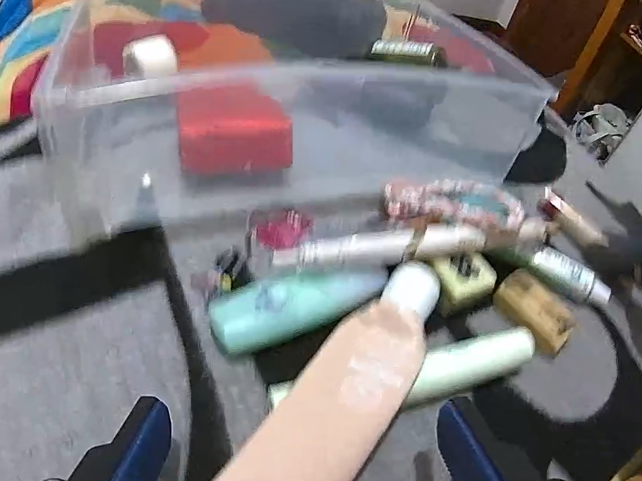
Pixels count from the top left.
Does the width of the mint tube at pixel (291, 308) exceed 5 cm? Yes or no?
No.
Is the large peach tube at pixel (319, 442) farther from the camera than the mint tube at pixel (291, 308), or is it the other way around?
The mint tube is the more distant one.
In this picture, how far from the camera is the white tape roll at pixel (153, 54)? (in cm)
It's 22.8 cm away.
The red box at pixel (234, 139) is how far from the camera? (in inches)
It's roughly 6.6 in from the lens.
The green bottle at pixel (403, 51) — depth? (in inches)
10.0 in from the camera.
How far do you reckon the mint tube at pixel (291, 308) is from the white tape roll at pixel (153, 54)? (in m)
Straight line: 0.190 m.
